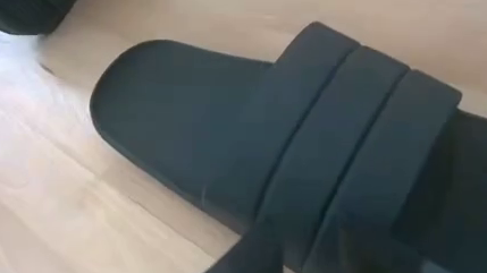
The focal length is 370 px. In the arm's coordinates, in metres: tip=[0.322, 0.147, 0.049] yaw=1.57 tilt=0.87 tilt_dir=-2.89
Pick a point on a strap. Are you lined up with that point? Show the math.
Strap: at (377, 185)
Where the gripper would land if lowered straight down: (330, 242)
Offset right in the image ~ 0.018 m
Offset up in the image ~ 0.018 m
Image right, in the arm's axes = (cos(yaw), sin(yaw)) = (cos(1.57), sin(1.57)) = (0.001, 1.000)
Image up, in the arm's axes = (-sin(yaw), cos(yaw)) = (-1.000, 0.001)
Move = offset right * image right + offset up * image up = 0.018 * (0.001, 1.000) + 0.018 * (-1.000, 0.001) = (-0.018, 0.018) m
New position = tip + move = (0.322, 0.147) + (-0.018, 0.018) = (0.304, 0.165) m
Length of the move = sqrt((-0.018)**2 + 0.018**2) = 0.025 m
Lined up (within 0.02 m)? 0.025 >= 0.02, so no
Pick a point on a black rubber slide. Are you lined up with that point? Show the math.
Black rubber slide: at (317, 144)
Where the gripper would land if lowered straight down: (330, 242)
Offset right in the image ~ -0.001 m
Offset up in the image ~ 0.033 m
Image right, in the arm's axes = (cos(yaw), sin(yaw)) = (cos(1.57), sin(1.57)) = (0.001, 1.000)
Image up, in the arm's axes = (-sin(yaw), cos(yaw)) = (-1.000, 0.001)
Move = offset right * image right + offset up * image up = -0.001 * (0.001, 1.000) + 0.033 * (-1.000, 0.001) = (-0.033, -0.001) m
New position = tip + move = (0.322, 0.147) + (-0.033, -0.001) = (0.289, 0.146) m
Length of the move = sqrt((-0.033)**2 + (-0.001)**2) = 0.033 m
Lined up (within 0.02 m)? 0.033 >= 0.02, so no
